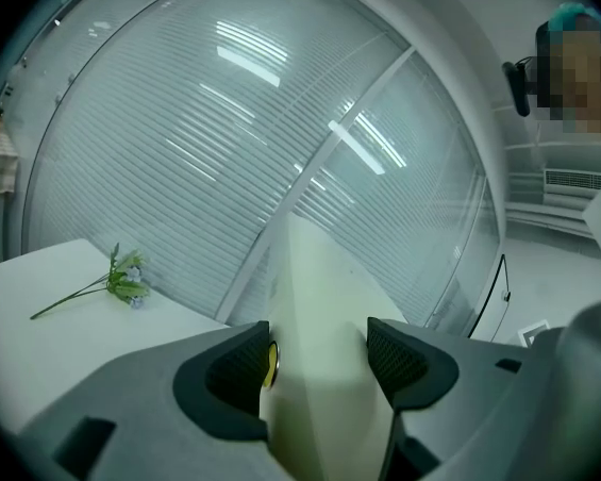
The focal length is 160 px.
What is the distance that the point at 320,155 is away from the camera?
46.7 centimetres

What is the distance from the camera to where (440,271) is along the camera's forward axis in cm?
78.3

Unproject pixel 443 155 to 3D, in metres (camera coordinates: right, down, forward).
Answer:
(0.778, -0.477, 0.637)

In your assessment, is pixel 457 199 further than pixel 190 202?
Yes

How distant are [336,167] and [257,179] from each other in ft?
0.836

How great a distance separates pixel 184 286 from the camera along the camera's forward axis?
1.412ft

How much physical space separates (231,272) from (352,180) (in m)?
0.498

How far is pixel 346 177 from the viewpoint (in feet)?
1.675

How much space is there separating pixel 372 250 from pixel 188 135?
2.401 feet

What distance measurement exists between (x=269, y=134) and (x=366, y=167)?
1.141 ft

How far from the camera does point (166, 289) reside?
1.356 feet

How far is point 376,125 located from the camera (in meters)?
0.502

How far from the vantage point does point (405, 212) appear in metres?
0.615

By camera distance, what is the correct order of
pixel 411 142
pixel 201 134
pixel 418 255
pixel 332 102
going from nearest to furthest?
pixel 201 134 → pixel 332 102 → pixel 411 142 → pixel 418 255

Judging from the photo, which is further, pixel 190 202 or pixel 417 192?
pixel 417 192

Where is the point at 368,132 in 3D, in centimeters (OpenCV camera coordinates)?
(24.6, -40.4, 50.1)

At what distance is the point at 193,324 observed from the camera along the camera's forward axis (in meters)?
0.384
